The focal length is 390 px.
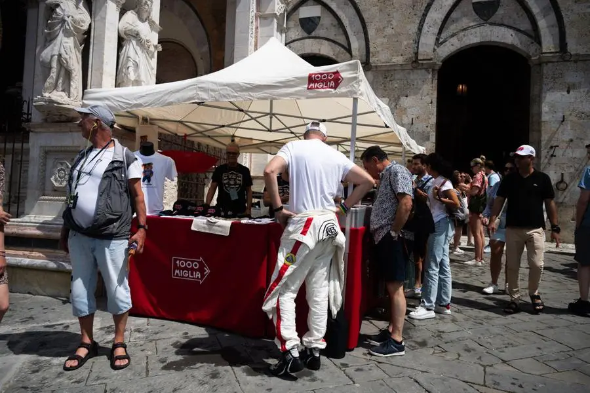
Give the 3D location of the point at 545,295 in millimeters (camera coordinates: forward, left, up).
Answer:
(5914, -3800, -1509)

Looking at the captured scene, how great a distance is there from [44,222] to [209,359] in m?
3.97

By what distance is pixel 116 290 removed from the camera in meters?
3.16

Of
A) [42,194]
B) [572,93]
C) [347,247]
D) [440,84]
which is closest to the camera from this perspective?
[347,247]

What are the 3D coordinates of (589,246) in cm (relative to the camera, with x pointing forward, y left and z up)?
(500, -379, -64)

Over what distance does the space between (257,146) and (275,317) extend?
5866 millimetres

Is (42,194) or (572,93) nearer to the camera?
(42,194)

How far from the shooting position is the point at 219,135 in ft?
25.9

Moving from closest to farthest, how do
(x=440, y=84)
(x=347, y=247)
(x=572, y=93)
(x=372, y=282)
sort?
(x=347, y=247)
(x=372, y=282)
(x=572, y=93)
(x=440, y=84)

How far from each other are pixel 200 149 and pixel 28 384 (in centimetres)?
763

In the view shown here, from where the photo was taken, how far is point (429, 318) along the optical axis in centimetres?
465

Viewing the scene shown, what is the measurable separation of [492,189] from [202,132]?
5.80 metres

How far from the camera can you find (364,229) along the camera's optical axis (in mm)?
3805

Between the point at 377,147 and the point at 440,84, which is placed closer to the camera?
the point at 377,147

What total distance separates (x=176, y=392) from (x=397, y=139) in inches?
248

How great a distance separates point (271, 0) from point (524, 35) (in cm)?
829

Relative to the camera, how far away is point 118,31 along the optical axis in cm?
647

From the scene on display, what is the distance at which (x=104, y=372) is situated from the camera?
3.05m

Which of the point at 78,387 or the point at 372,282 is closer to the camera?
the point at 78,387

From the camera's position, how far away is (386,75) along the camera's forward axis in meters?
13.5

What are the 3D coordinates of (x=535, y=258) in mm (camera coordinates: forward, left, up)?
(4910, -3031, -782)

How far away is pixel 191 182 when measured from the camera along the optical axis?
9.83 m

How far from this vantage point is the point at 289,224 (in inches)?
125
